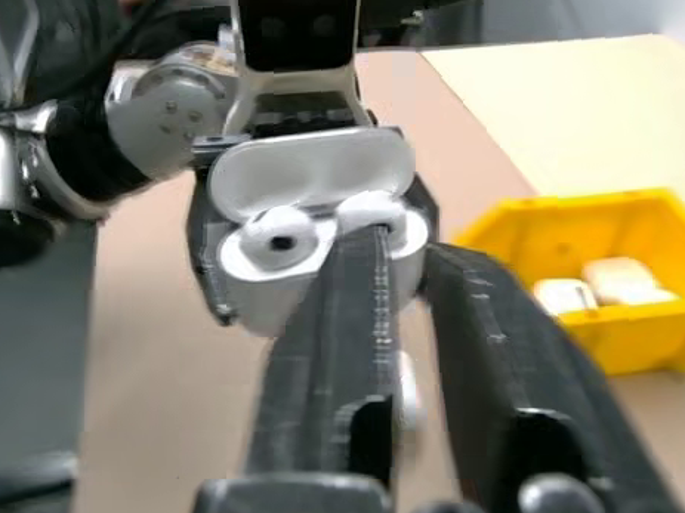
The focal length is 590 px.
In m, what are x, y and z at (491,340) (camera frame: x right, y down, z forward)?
(0.017, 0.010, 0.068)

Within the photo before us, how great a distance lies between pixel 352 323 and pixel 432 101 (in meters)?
0.649

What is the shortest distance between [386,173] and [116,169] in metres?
0.213

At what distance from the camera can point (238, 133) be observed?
210 millimetres

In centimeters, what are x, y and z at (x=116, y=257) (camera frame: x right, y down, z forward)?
(-17.2, 0.1, 44.9)

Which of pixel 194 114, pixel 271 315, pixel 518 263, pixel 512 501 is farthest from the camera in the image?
pixel 518 263

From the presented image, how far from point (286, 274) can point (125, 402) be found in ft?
0.849

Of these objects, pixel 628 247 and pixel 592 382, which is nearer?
pixel 592 382

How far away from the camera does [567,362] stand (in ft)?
0.216

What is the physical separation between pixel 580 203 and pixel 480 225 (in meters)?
0.073

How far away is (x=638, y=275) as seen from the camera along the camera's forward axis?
0.419 m

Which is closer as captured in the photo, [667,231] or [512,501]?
[512,501]

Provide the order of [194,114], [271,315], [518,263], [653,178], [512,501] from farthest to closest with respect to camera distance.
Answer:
[653,178], [518,263], [194,114], [271,315], [512,501]

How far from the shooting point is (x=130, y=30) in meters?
0.250

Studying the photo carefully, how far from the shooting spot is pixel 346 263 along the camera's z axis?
0.266 ft

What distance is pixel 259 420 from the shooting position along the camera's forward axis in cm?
6.3

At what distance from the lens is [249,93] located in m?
0.206

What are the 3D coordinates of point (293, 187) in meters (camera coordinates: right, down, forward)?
(-0.013, -0.018, 0.153)

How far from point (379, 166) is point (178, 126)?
17.5 cm

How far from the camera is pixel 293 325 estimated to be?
2.77 inches

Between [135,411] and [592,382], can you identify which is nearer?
[592,382]

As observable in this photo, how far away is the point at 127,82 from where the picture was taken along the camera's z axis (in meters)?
0.290

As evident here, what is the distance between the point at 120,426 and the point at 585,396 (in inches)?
13.22
